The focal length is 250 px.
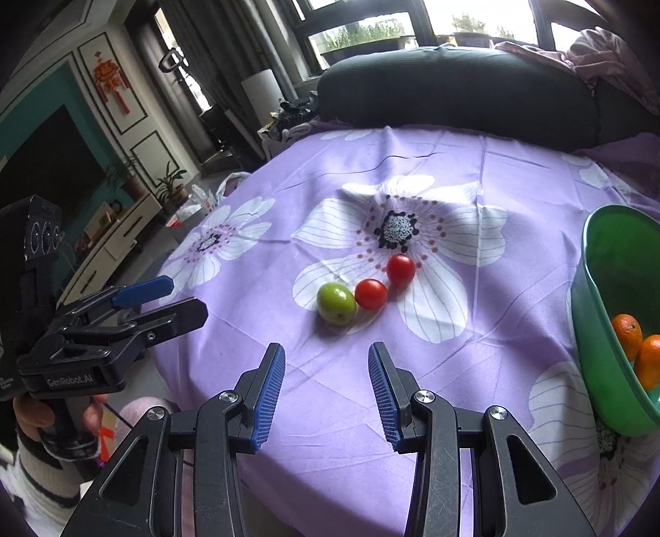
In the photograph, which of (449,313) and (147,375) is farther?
(147,375)

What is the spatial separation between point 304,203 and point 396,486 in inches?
14.00

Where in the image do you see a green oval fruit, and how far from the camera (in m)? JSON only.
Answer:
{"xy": [336, 304], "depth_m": 0.209}

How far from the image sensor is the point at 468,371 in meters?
0.155

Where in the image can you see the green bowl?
[619,256]

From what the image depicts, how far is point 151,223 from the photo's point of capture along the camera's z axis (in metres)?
1.683

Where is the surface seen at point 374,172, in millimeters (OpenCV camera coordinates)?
(73, -179, 378)

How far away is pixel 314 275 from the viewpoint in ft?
0.840

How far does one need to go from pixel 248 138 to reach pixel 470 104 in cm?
120.0

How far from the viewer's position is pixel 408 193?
27.2 centimetres

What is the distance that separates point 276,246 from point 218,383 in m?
0.163

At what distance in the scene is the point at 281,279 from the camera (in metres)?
0.251

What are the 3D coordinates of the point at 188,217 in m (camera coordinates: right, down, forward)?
(-0.510, -0.240, 0.808)

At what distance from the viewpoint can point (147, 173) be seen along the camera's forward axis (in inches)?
65.10

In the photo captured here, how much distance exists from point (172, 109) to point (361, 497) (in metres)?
2.694

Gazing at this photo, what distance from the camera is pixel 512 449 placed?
0.048 meters

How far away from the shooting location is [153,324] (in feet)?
0.351

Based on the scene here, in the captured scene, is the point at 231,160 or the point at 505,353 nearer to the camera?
the point at 505,353

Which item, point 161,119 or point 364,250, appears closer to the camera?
point 364,250
